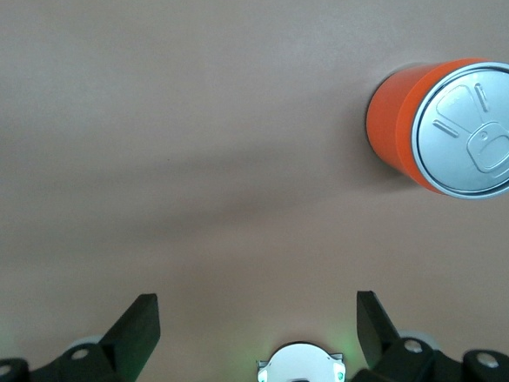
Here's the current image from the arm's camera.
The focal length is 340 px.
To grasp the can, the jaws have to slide right.
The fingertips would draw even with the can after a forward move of 24.1 centimeters.
